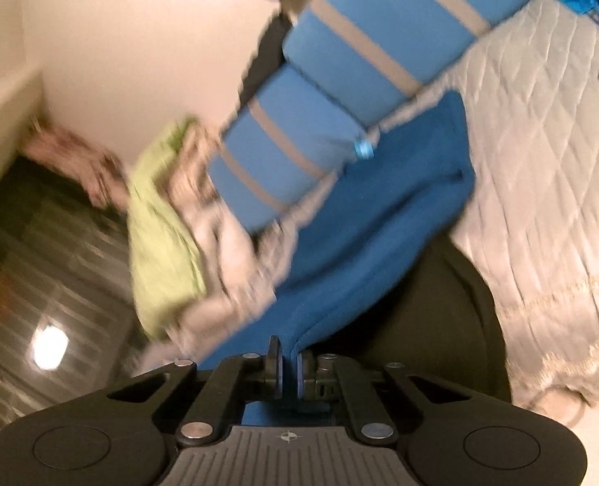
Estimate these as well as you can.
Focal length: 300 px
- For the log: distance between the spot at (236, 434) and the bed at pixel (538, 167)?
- 0.34 m
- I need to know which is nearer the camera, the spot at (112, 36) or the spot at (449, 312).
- the spot at (449, 312)
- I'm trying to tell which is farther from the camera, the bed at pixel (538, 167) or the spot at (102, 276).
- the spot at (102, 276)
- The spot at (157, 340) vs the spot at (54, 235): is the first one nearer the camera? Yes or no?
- yes
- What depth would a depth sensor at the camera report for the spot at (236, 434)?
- 0.05 m
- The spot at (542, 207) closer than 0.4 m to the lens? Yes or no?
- yes
